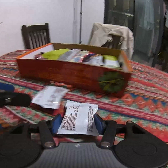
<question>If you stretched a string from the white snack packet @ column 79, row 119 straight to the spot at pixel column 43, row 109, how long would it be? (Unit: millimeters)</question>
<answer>83 millimeters</answer>
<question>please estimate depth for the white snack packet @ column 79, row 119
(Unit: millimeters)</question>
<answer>127 millimeters</answer>
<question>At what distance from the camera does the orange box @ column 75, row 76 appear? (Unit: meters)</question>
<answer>0.212 meters</answer>
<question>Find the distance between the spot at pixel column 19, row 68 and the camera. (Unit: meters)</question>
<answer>0.247 meters</answer>
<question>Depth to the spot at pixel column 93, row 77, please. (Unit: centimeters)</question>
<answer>20.1 centimeters</answer>
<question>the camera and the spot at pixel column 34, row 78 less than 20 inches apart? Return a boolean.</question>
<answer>True</answer>
